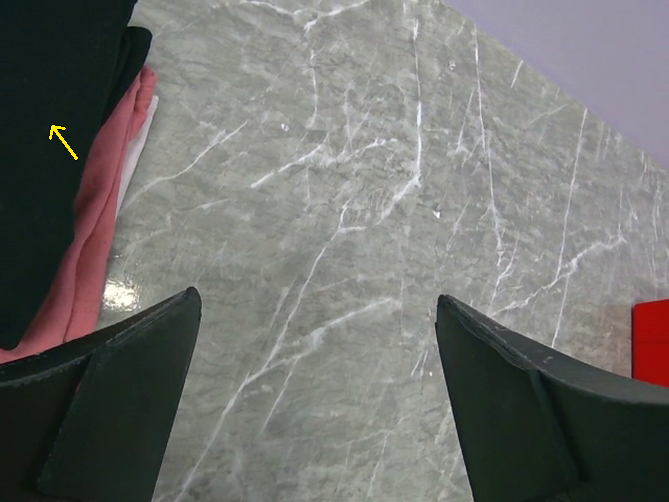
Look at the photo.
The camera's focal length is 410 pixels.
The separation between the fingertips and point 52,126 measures six inches.
